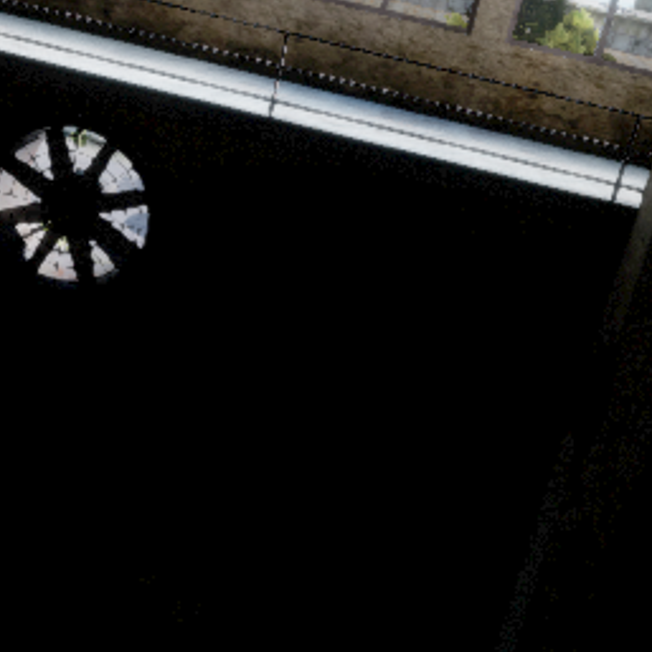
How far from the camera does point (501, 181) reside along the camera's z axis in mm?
6078

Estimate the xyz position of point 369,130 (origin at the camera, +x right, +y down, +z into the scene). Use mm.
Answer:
(347, -1680, 6557)

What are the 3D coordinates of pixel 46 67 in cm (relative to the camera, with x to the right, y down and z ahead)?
(-224, -210, 611)

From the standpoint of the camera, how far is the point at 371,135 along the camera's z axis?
6.35 metres

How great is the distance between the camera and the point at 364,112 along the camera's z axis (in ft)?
24.6

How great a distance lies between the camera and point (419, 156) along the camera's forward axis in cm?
607

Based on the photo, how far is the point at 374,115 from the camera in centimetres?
748

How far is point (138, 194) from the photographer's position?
29.7 ft

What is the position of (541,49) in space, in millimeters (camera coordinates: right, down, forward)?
(2214, -2915, 8038)

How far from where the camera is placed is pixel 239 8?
26.6 feet

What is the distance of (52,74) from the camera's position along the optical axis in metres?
6.24

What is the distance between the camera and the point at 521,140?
8.19 metres
